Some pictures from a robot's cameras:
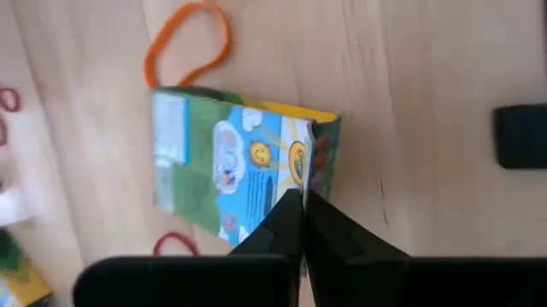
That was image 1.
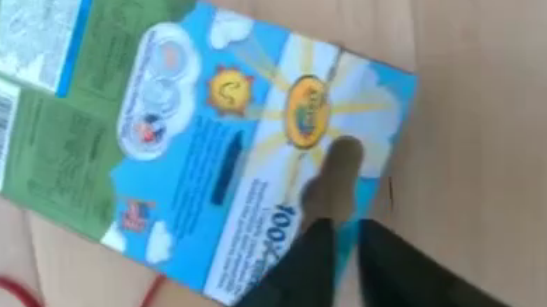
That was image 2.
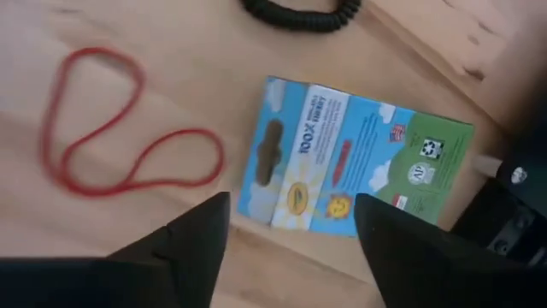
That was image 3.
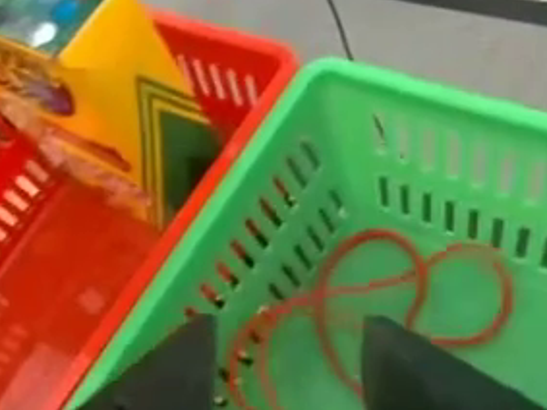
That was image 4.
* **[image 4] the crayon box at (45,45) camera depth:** 138 mm.
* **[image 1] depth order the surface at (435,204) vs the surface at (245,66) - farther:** The surface at (245,66).
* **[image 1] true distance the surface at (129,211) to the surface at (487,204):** 233 mm.
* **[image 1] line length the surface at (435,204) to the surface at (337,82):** 76 mm.
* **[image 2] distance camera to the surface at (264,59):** 109 mm.
